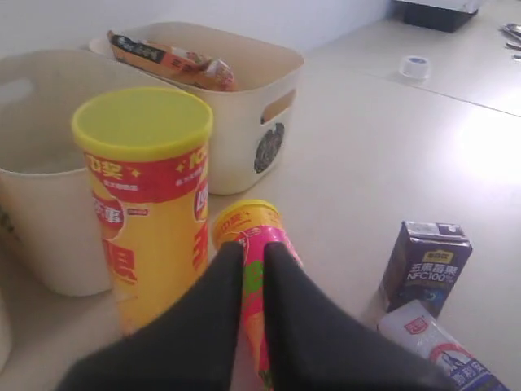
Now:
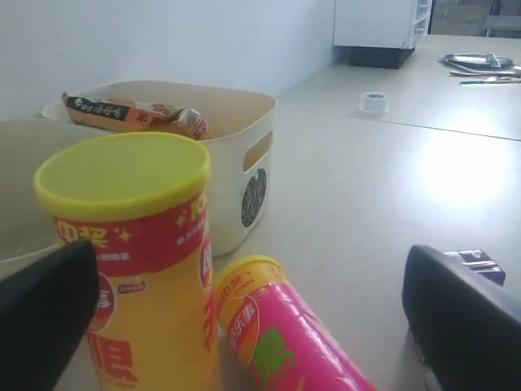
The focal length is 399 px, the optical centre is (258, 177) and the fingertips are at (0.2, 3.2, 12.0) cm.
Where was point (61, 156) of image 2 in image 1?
[96, 102]
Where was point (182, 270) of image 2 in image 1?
[179, 205]
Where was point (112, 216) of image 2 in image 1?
[127, 157]
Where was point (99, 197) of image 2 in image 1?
[119, 142]
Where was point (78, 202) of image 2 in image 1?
[103, 143]
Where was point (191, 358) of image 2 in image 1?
[180, 271]
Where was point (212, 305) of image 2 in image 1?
[204, 235]
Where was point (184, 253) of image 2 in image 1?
[181, 192]
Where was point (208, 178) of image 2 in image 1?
[209, 135]
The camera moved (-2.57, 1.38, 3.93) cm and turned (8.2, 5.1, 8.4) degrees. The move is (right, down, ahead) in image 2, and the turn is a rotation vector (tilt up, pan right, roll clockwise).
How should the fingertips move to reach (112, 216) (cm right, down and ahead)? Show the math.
In image 1: (127, 157)
Lens distortion: small
Without the rotation = (127, 157) rotated by (-8.2, -5.1, -8.4) degrees = (88, 237)
Disparity in x = 88 - 112 = -24 px
Pixels from centre = 88 - 258 = -170 px
Depth = (focal length × move right - pixels from centre × move ahead) / disparity = (399 × (-2.57) - (-170) × 3.93) / (-24) = (-1025.43 - (-668.1)) / (-24) = -357.33 / (-24) = 14.9 cm
Right of the camera = (x - centre x) × depth / focal length = (112 - 258) × 14.9 / 399 = -5.5 cm
Down from the camera = (y - centre y) × depth / focal length = (216 - 177) × 14.9 / 399 = 1.5 cm
Offset = (right, down, depth) - fingertips = (-5.5, 1.5, 14.9) - (0.2, 3.2, 12.0) = (-5.7, -1.7, 2.9) cm
Between the fingers? no
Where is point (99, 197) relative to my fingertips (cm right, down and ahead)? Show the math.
In image 1: (119, 142)
Lens distortion: small
Without the rotation = (119, 142) rotated by (-8.2, -5.1, -8.4) degrees = (78, 223)
Disparity in y = 223 - 197 = 26 px
Pixels from centre = 223 - 177 = 46 px
Depth = (focal length × move down - pixels from centre × move ahead) / disparity = (399 × 1.38 - 46 × 3.93) / 26 = (550.62 - 180.78) / 26 = 369.84 / 26 = 14.2 cm
Right of the camera = (x - centre x) × depth / focal length = (99 - 258) × 14.2 / 399 = -5.7 cm
Down from the camera = (y - centre y) × depth / focal length = (197 - 177) × 14.2 / 399 = 0.7 cm
Offset = (right, down, depth) - fingertips = (-5.7, 0.7, 14.2) - (0.2, 3.2, 12.0) = (-5.9, -2.5, 2.2) cm
Between the fingers? no
